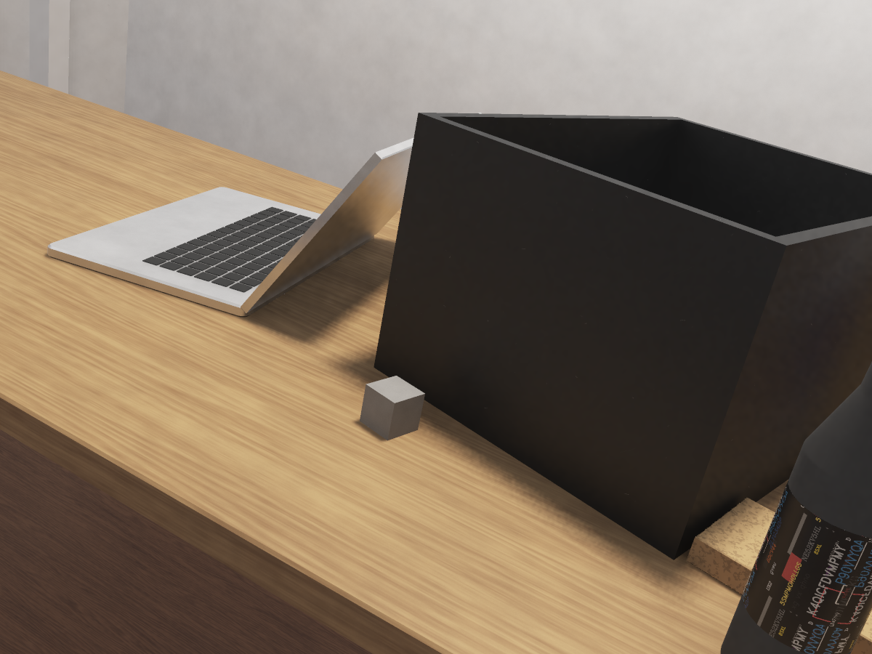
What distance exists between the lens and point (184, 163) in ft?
4.039

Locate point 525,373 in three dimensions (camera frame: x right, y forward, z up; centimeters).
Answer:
(6.5, 63.5, -3.4)

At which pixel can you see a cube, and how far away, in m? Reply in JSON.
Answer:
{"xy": [392, 407], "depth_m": 0.635}

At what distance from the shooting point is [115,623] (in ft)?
5.137

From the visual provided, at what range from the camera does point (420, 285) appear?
0.695m

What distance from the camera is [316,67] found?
1659mm

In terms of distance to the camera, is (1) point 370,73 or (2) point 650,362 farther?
(1) point 370,73

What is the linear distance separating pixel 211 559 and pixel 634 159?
1265 millimetres

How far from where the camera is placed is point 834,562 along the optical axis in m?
0.429

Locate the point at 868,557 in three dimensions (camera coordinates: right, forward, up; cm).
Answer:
(21.1, 42.5, -11.3)

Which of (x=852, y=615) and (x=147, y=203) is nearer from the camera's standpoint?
(x=852, y=615)

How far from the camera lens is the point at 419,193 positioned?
679mm

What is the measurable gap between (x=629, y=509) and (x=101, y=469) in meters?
0.352

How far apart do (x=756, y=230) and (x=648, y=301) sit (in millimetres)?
80

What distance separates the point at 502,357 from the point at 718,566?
206mm

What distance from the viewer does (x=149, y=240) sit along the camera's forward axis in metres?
0.896

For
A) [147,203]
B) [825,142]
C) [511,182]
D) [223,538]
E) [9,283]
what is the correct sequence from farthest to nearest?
[825,142] > [147,203] > [9,283] > [511,182] > [223,538]

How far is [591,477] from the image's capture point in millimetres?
609
